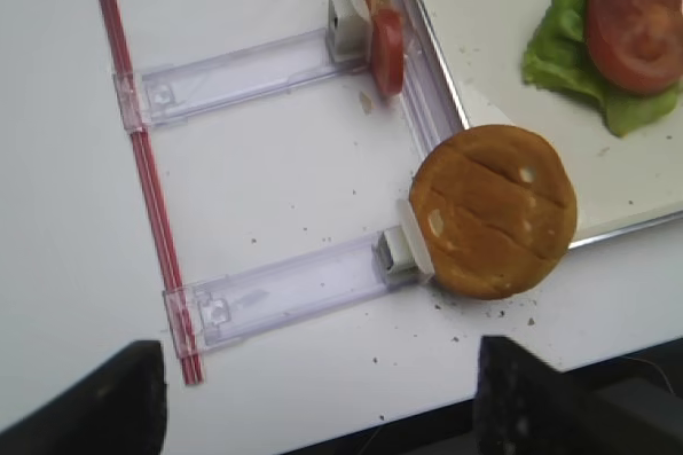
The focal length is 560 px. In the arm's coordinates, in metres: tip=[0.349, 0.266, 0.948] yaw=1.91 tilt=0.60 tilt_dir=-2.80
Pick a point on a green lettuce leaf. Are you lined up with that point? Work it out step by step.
Green lettuce leaf: pixel (557, 62)
Spot straight below the gripper: (318, 377)
Error right in the image ≈ 0.142 m
Error up in the image ≈ 0.179 m
Image right, in the arm's axes = (cos(yaw), sin(yaw)) = (cos(1.91), sin(1.91)) = (-0.333, 0.943)
Image up, in the arm's axes = (-sin(yaw), cos(yaw)) = (-0.943, -0.333)
Move = error right × image right + error up × image up = 0.142 × (-0.333, 0.943) + 0.179 × (-0.943, -0.333) = (-0.216, 0.074) m
Goal = tip + move = (0.349, 0.266) + (-0.216, 0.074) = (0.133, 0.340) m
Distance to move = √((-0.216)² + 0.074²) = 0.228 m
Lined up (within 0.02 m)? 0.228 ≥ 0.02, so no
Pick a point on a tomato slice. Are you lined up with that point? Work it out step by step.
Tomato slice: pixel (633, 33)
Spot straight below the gripper: (318, 377)
Error right in the image ≈ 0.175 m
Error up in the image ≈ 0.182 m
Image right, in the arm's axes = (cos(yaw), sin(yaw)) = (cos(1.91), sin(1.91)) = (-0.333, 0.943)
Image up, in the arm's axes = (-sin(yaw), cos(yaw)) = (-0.943, -0.333)
Move = error right × image right + error up × image up = 0.175 × (-0.333, 0.943) + 0.182 × (-0.943, -0.333) = (-0.230, 0.104) m
Goal = tip + move = (0.349, 0.266) + (-0.230, 0.104) = (0.119, 0.370) m
Distance to move = √((-0.230)² + 0.104²) = 0.252 m
Lined up (within 0.02 m)? 0.252 ≥ 0.02, so no
